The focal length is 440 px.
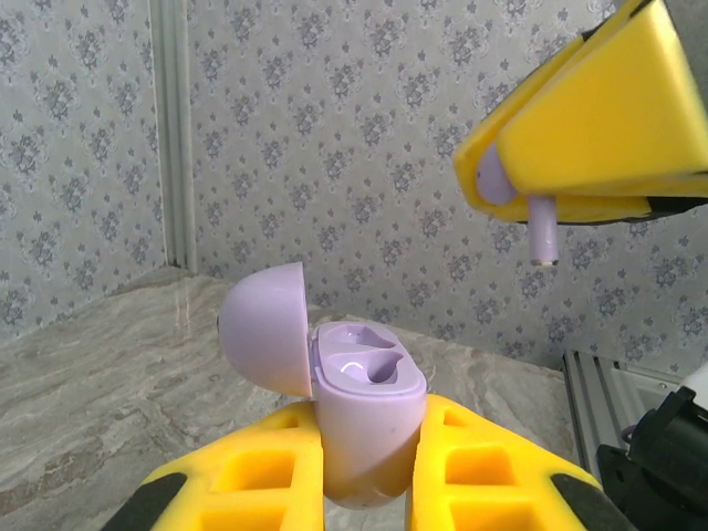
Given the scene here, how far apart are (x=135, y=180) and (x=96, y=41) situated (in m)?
0.214

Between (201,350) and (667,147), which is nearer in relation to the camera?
(667,147)

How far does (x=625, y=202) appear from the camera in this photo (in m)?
0.127

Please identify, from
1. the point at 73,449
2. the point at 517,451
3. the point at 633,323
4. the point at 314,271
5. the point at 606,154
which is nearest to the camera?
the point at 517,451

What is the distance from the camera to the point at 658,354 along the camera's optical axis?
0.658 metres

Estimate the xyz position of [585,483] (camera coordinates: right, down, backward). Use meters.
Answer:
(0.032, 0.031, -0.060)

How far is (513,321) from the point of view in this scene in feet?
2.340

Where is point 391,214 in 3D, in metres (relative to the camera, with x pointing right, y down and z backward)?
(0.052, -0.086, -0.716)

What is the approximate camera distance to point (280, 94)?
2.309 ft

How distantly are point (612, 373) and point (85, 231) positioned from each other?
83.2 cm

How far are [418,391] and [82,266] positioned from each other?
73.8cm

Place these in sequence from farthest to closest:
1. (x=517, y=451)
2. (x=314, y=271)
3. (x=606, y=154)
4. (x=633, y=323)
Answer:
1. (x=314, y=271)
2. (x=633, y=323)
3. (x=606, y=154)
4. (x=517, y=451)

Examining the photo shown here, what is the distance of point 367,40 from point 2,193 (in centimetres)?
52.6

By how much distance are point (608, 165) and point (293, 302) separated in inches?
2.76

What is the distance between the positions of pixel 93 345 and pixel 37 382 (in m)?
0.082

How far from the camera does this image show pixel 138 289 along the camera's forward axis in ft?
2.377

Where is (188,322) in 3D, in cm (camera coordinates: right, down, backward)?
(-25.6, 8.4, -65.0)

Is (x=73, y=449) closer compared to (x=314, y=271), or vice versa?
(x=73, y=449)

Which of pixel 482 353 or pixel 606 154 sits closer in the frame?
pixel 606 154

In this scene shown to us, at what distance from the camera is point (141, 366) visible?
54.6 centimetres

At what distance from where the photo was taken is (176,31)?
702 millimetres

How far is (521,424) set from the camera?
531 millimetres

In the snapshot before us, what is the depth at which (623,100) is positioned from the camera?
0.086 m
